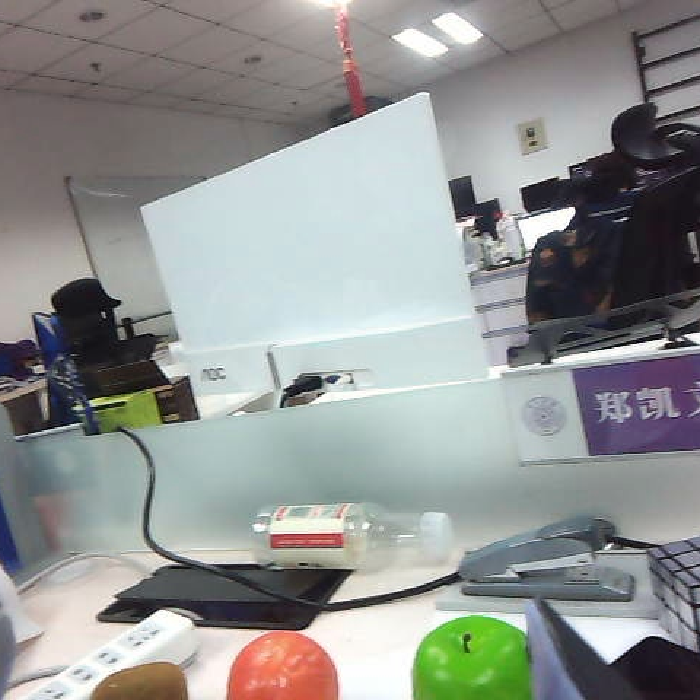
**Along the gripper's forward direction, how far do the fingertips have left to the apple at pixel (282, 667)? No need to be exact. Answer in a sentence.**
Looking down the gripper's axis, the fingertips are behind the apple at pixel (282, 667) by 7 inches.

